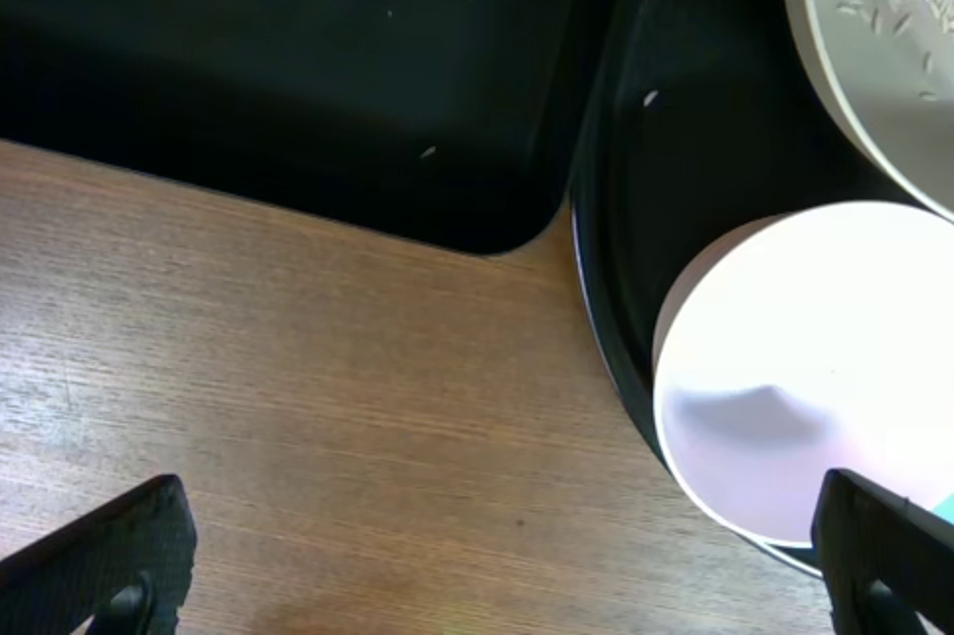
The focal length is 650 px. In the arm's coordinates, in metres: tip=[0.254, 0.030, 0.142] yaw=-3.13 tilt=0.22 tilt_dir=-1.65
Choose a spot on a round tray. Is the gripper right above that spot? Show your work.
Round tray: at (719, 157)
Spot straight below the gripper: (499, 275)
Error right in the image: about 0.081 m
Error up in the image: about 0.045 m
Image right, in the arm's axes = (cos(yaw), sin(yaw)) = (cos(-3.13), sin(-3.13)) = (-1.000, -0.012)
Image up, in the arm's axes = (-sin(yaw), cos(yaw)) = (0.012, -1.000)
Move = error right * image right + error up * image up = 0.081 * (-1.000, -0.012) + 0.045 * (0.012, -1.000) = (-0.080, -0.046) m
New position = tip + move = (0.254, 0.030) + (-0.080, -0.046) = (0.174, -0.016) m
Distance to move = sqrt((-0.080)^2 + (-0.046)^2) = 0.092 m
Lined up (within 0.02 m)? 0.092 >= 0.02, so no
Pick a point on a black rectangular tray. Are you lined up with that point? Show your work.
Black rectangular tray: at (329, 70)
Spot straight below the gripper: (499, 275)
Error right in the image: about -0.059 m
Error up in the image: about 0.075 m
Image right, in the arm's axes = (cos(yaw), sin(yaw)) = (cos(-3.13), sin(-3.13)) = (-1.000, -0.012)
Image up, in the arm's axes = (-sin(yaw), cos(yaw)) = (0.012, -1.000)
Move = error right * image right + error up * image up = -0.059 * (-1.000, -0.012) + 0.075 * (0.012, -1.000) = (0.060, -0.074) m
New position = tip + move = (0.254, 0.030) + (0.060, -0.074) = (0.314, -0.044) m
Distance to move = sqrt(0.060^2 + (-0.074)^2) = 0.095 m
Lined up (within 0.02 m)? 0.095 >= 0.02, so no
